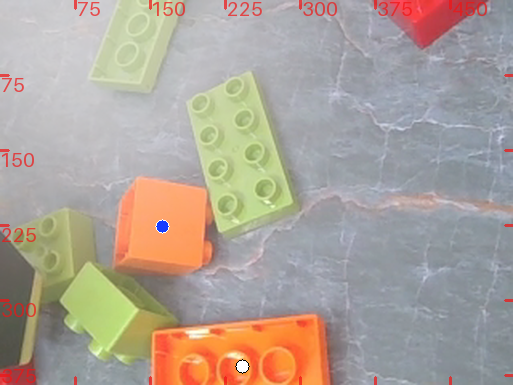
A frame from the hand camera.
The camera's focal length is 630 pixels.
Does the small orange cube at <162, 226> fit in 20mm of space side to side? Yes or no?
No.
